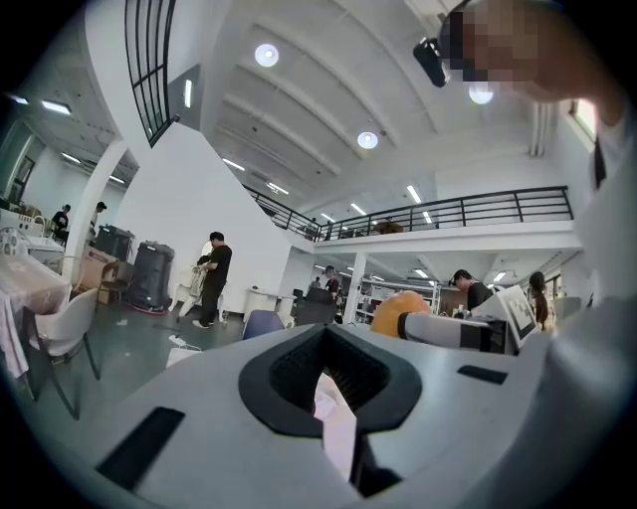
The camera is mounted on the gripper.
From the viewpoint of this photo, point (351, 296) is 3.980 m away.
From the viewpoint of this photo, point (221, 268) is 2.112 m away.
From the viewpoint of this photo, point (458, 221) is 2.657 m away.
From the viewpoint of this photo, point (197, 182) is 2.328 m away.
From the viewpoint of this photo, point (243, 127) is 4.339 m away.
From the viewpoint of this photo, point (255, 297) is 2.719 m away.
